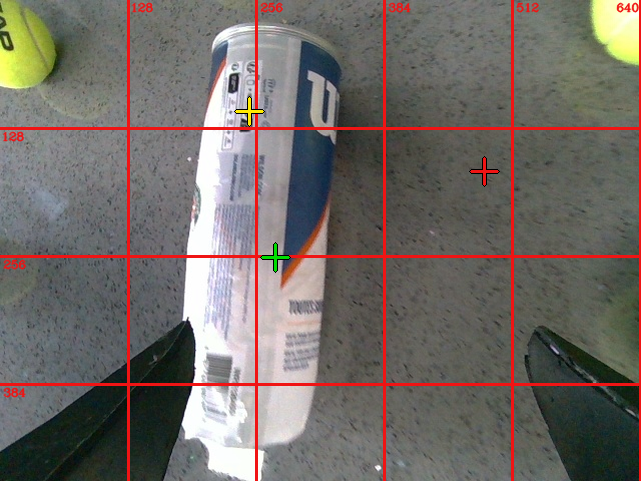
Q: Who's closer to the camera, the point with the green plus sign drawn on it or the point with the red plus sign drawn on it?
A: point with the green plus sign drawn on it
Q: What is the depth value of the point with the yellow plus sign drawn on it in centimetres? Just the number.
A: 19.3
